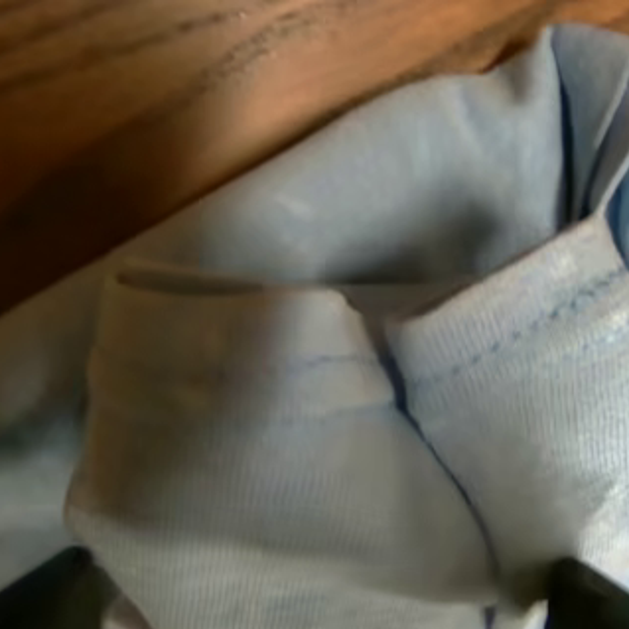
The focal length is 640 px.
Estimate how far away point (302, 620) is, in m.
0.096
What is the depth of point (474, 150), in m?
0.124
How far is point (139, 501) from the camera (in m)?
0.087
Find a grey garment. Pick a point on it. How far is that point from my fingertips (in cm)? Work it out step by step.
Where the fingertips would meet: pixel (321, 583), depth: about 9.5 cm
Grey garment: pixel (415, 348), depth: about 9.4 cm
Ahead = object depth - fingertip depth = 9.4 - 9.5 = -0.1 cm
Right of the fingertips: about 1.4 cm
Down from the fingertips: about -3.5 cm
Straight-line distance = sqrt(ahead^2 + right^2 + down^2) = sqrt((-0.1)^2 + 1.4^2 + (-3.5)^2) = 3.8 cm
